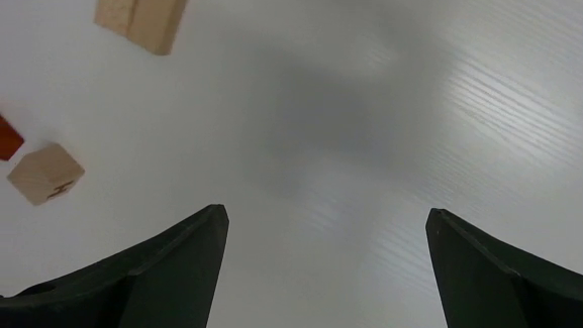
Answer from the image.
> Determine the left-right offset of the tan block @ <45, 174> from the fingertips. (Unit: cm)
20.1 cm left
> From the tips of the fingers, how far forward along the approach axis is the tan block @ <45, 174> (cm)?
Approximately 9.9 cm
